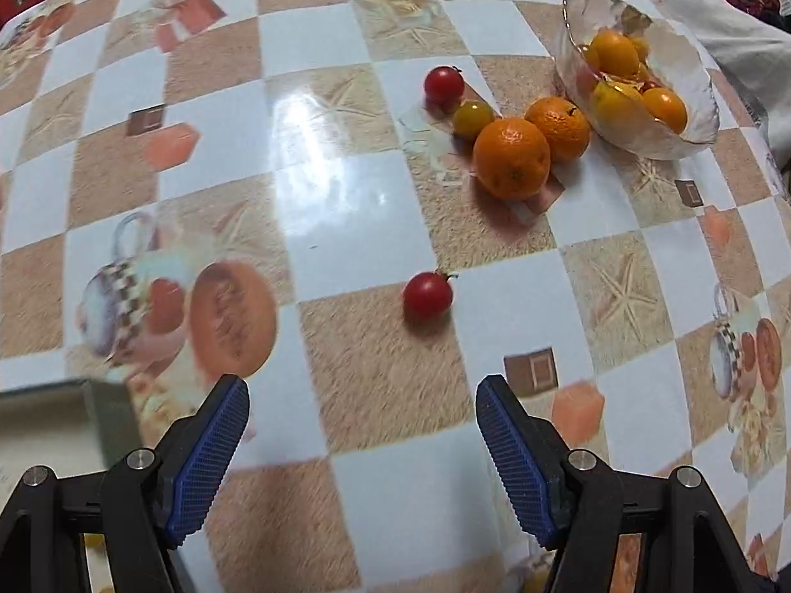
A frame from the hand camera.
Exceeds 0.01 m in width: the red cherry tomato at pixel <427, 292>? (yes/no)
Yes.

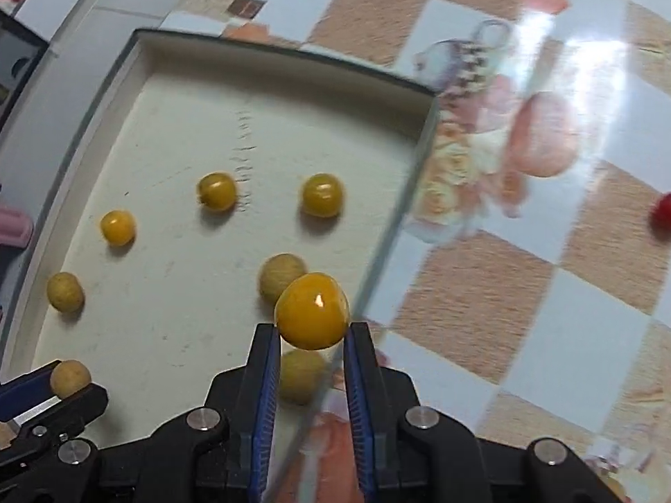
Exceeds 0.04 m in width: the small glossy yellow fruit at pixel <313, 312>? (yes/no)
No.

